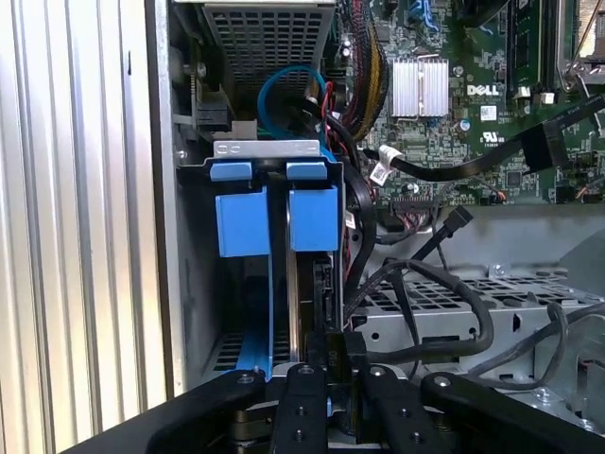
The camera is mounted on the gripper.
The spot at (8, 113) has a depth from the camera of 289 millimeters.
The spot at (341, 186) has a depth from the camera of 161 millimeters.
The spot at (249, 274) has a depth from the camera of 309 millimeters.
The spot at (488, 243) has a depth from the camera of 320 millimeters.
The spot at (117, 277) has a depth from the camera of 305 millimeters.
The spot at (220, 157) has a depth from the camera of 154 millimeters.
